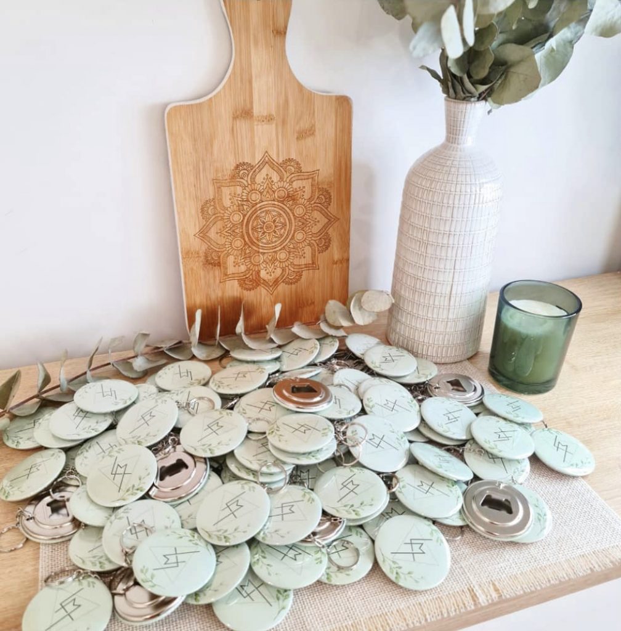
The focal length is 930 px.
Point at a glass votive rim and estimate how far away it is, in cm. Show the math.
Position in the image: (542, 299)
Edges: (499, 291), (581, 307)
Size in the image = √((581 − 499)² + (307 − 291)²) = 84 px
Actual size ≈ 7.7 cm
Distance from the camera = focal length × actual size / size in the image = 930 × 7.7 / 84 = 85.2 cm
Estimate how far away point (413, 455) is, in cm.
77.2
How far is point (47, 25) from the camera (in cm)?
77.7
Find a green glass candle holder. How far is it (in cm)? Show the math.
Position in the image: (531, 334)
Edges: (517, 391), (545, 283)
Size in the image = √((545 − 517)² + (391 − 283)²) = 112 px
Actual size ≈ 10.3 cm
Distance from the camera = focal length × actual size / size in the image = 930 × 10.3 / 112 = 85.5 cm
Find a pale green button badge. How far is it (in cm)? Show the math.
Position in the image: (174, 562)
Edges: (132, 566), (215, 558)
Size in the image = √((215 − 132)² + (566 − 558)²) = 83 px
Actual size ≈ 6.1 cm
Distance from the camera = focal length × actual size / size in the image = 930 × 6.1 / 83 = 68.3 cm
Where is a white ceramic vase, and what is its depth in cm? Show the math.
Position in the image: (446, 242)
Edges: (431, 360), (465, 102)
Size in the image = √((465 − 431)² + (360 − 102)²) = 260 px
Actual size ≈ 23.7 cm
Distance from the camera = focal length × actual size / size in the image = 930 × 23.7 / 260 = 84.8 cm
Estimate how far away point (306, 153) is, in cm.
87.1
